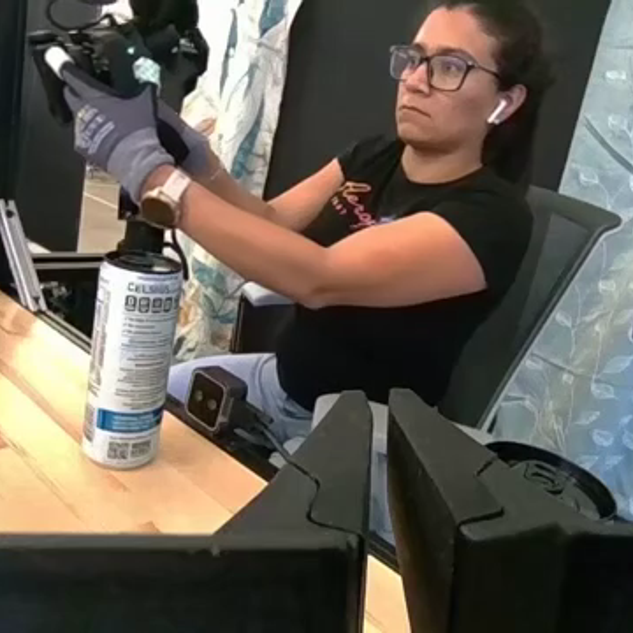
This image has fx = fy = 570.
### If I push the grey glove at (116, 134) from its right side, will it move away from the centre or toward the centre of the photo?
away from the centre

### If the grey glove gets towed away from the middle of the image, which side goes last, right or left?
right

